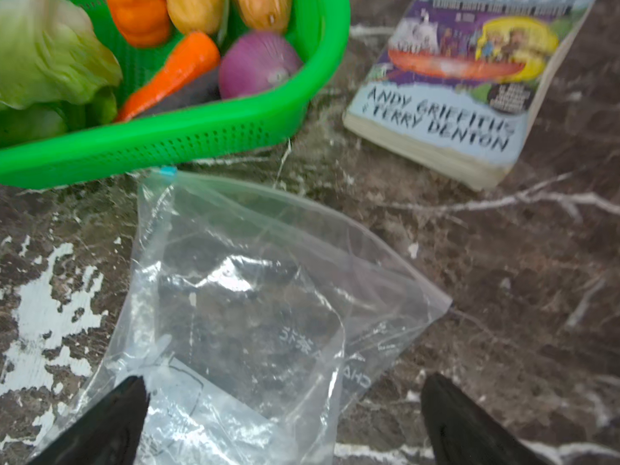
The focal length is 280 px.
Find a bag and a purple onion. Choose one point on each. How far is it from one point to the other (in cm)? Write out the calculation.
Bag: pixel (275, 306), depth ≈ 23.5 cm
Purple onion: pixel (261, 62), depth ≈ 21.6 cm
Difference across the image ≈ 17.9 cm
Depth difference = 23.5 - 21.6 = 1.9 cm
Total distance = sqrt(difference across the image^2 + depth difference^2) = sqrt(17.9^2 + 1.9^2) = 18.0 cm
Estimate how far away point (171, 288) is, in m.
0.253
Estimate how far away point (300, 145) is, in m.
0.267
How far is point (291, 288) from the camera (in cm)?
23.7
